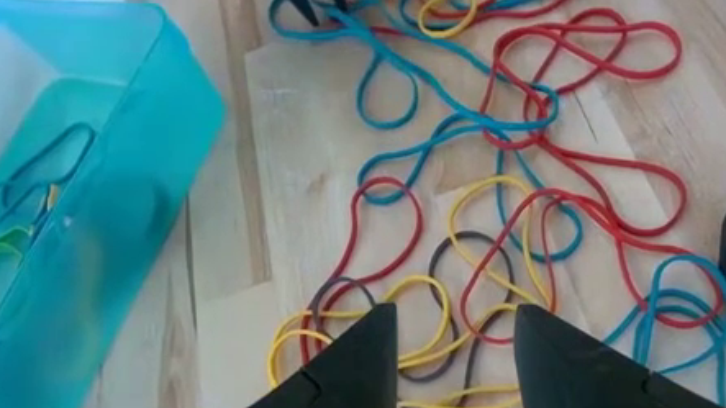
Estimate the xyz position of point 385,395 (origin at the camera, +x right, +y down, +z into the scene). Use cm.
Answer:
(0.4, 3.0, 8.2)

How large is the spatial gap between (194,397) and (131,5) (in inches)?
7.58

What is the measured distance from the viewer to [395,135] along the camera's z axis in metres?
0.272

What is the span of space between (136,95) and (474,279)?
176 mm

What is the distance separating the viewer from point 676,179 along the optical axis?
0.696ft

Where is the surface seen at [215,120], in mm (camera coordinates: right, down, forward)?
(-83, -47, 312)

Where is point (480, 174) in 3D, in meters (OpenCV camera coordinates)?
(0.055, -0.014, 0.245)

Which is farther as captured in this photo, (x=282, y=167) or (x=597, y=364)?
(x=282, y=167)

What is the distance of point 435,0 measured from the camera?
29.9 cm

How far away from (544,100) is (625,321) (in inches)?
4.36

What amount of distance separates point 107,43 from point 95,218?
12.1 centimetres

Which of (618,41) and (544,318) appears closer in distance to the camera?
(544,318)

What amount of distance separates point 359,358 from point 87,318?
0.745 ft

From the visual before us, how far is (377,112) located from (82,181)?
14.1 cm

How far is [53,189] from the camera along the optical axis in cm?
33.8

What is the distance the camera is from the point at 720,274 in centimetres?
18.5

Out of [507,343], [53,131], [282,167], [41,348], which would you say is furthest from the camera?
[53,131]

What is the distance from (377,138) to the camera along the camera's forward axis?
0.275 meters

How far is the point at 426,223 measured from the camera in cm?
24.3

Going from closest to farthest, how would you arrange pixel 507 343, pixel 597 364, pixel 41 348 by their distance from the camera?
pixel 597 364
pixel 507 343
pixel 41 348

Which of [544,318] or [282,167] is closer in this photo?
[544,318]

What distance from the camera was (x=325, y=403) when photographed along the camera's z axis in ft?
0.209

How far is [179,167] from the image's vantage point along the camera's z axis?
0.294 m
